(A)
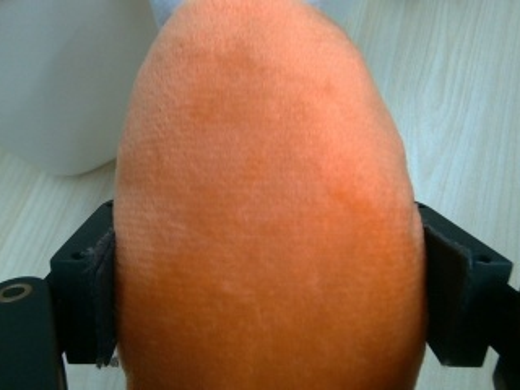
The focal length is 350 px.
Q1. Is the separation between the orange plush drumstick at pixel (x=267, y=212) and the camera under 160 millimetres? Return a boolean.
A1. true

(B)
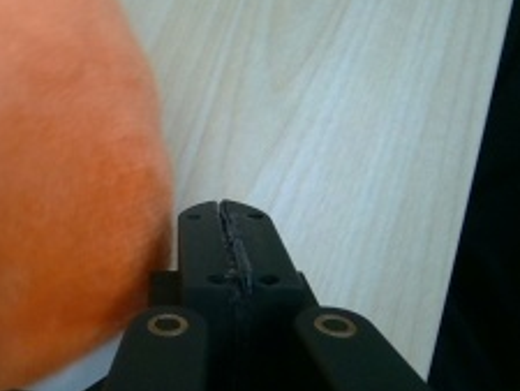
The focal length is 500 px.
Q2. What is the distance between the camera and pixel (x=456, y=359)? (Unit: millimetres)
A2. approximately 267 millimetres

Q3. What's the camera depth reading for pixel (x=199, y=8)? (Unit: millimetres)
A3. approximately 152 millimetres

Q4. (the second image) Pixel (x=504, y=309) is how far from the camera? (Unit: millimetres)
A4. approximately 272 millimetres

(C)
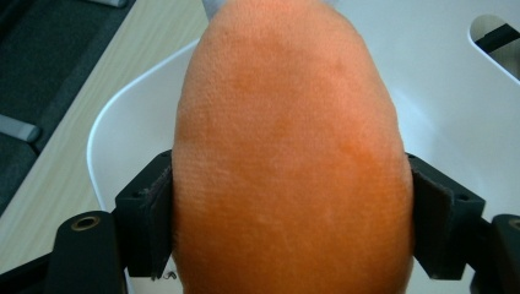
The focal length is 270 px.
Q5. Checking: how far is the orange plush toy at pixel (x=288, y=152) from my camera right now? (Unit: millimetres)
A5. approximately 66 millimetres

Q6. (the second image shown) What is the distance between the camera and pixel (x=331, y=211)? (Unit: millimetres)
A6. approximately 151 millimetres

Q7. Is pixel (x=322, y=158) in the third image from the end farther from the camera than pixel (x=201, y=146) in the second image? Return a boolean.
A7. false

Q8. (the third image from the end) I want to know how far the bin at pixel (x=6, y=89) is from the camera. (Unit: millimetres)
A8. approximately 136 millimetres

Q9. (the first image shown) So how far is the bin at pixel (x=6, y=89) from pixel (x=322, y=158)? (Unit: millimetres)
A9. approximately 139 millimetres

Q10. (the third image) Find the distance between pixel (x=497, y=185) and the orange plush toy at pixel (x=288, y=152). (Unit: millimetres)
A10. approximately 244 millimetres

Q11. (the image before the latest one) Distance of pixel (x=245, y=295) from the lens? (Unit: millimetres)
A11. approximately 80 millimetres

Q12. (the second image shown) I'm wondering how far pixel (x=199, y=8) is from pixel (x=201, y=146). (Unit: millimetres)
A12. approximately 44 millimetres

